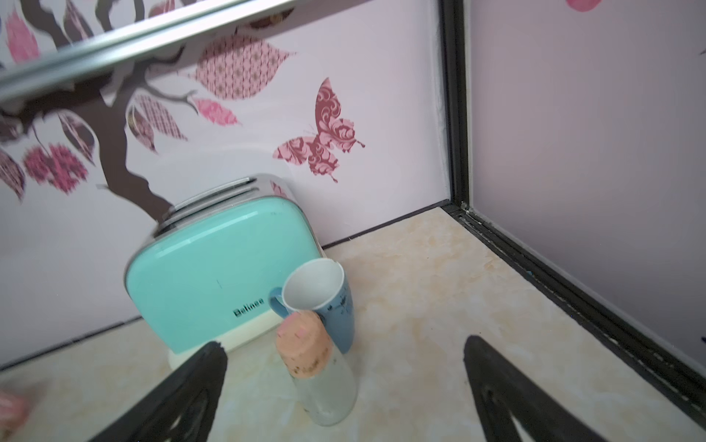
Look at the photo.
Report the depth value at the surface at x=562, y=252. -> 371 millimeters
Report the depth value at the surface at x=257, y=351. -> 376 millimeters
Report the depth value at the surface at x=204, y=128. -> 459 millimeters
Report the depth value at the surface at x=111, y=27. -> 370 millimeters
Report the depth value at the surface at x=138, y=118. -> 431 millimeters
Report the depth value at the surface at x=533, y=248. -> 421 millimeters
